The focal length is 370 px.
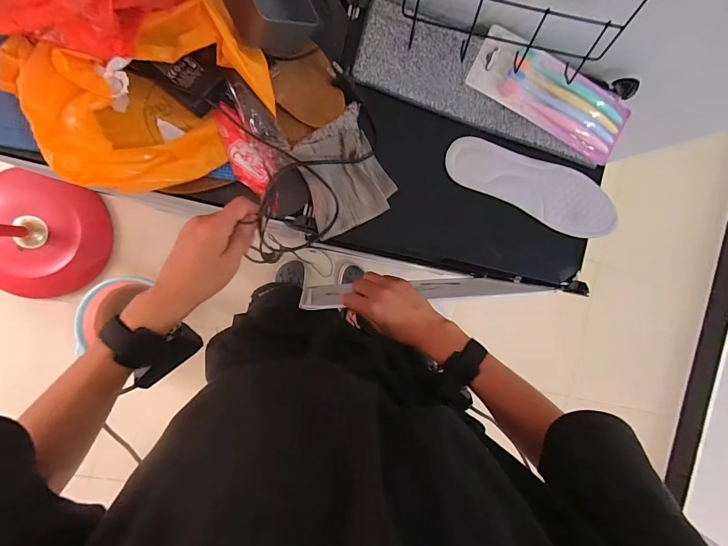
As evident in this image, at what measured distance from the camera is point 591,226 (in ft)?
1.749

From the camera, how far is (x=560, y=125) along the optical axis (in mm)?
528

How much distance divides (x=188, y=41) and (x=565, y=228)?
531mm

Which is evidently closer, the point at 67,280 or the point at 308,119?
the point at 308,119

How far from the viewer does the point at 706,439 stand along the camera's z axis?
1758 mm

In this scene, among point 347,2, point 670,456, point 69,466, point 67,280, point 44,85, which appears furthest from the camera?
point 670,456

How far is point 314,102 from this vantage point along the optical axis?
459 millimetres

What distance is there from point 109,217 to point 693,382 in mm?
2675

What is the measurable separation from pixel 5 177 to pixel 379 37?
139.5 cm

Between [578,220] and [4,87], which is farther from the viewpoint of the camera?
[578,220]

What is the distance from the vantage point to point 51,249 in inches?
48.34

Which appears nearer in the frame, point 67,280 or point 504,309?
point 67,280

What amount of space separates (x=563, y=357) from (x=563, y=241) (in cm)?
144.7

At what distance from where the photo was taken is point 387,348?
0.511 meters

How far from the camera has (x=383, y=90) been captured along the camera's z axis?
0.481m

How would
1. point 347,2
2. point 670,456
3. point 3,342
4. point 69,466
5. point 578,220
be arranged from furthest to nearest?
point 670,456 → point 3,342 → point 578,220 → point 347,2 → point 69,466

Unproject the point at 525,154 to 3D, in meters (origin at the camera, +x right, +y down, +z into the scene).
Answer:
(0.232, -0.170, 0.527)

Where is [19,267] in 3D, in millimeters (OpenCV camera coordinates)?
(-1128, -17, 1203)

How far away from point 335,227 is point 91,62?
314mm

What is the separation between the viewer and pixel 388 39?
1.558ft

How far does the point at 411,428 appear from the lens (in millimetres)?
384

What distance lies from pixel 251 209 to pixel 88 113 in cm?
21.9

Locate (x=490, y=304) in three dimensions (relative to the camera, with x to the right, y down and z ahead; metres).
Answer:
(0.627, 0.156, 1.820)
